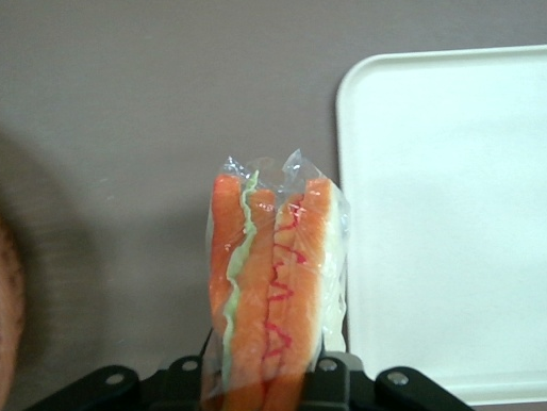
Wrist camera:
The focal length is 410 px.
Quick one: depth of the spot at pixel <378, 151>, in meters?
roughly 0.299 m

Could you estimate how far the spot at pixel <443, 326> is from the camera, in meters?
roughly 0.310 m

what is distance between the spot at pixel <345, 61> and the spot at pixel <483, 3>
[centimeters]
roughly 10.6 cm

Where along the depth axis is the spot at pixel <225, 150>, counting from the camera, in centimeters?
roughly 31.0 cm

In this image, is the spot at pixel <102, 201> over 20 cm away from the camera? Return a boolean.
true

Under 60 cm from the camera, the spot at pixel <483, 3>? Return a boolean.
true

